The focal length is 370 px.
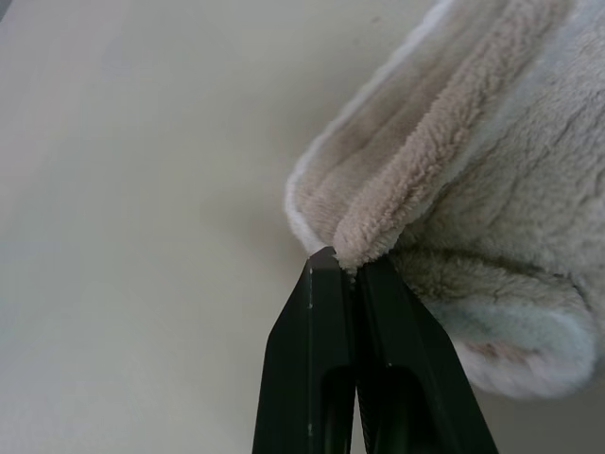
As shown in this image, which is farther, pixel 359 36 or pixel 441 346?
pixel 359 36

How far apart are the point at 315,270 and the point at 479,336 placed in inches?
1.62

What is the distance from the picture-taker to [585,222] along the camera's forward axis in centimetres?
7.5

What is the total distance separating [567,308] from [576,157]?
32 mm

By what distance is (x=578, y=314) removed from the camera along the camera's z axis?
0.244ft

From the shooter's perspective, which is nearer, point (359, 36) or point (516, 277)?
point (516, 277)

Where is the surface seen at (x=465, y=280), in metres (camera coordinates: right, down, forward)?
(0.036, 0.012, 0.083)

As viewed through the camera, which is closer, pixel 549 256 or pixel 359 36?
pixel 549 256

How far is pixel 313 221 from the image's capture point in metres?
0.114

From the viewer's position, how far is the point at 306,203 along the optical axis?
0.120 metres

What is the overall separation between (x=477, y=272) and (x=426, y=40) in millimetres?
79

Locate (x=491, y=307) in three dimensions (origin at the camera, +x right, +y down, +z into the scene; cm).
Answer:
(4.1, 1.7, 8.0)

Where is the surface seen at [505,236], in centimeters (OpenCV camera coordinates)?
(4.4, 0.2, 8.0)

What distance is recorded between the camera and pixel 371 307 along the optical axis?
0.225 ft

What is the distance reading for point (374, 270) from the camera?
7.4 cm

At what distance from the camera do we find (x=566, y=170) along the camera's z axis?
7.8 centimetres

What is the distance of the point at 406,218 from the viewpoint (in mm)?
74

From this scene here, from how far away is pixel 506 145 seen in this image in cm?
8.3
